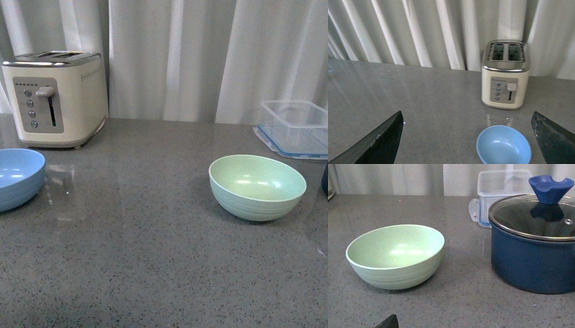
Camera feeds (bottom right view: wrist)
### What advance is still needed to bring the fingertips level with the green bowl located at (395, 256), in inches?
About 12.0 in.

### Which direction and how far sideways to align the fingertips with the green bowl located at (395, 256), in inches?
5.9 in to the left.

